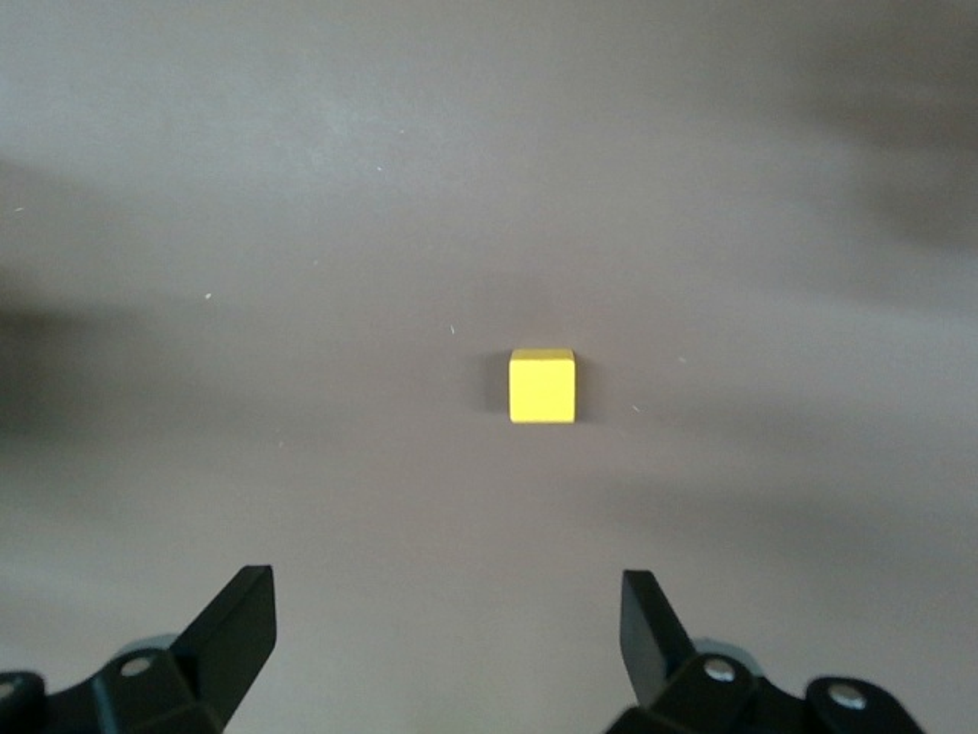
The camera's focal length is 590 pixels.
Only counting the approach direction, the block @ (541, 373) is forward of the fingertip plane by 29.6 cm.
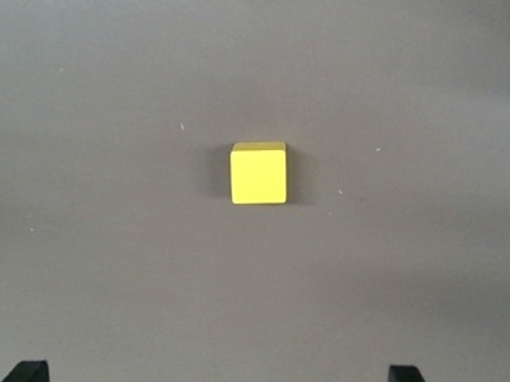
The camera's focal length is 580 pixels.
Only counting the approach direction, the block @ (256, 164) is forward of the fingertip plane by 36.6 cm.
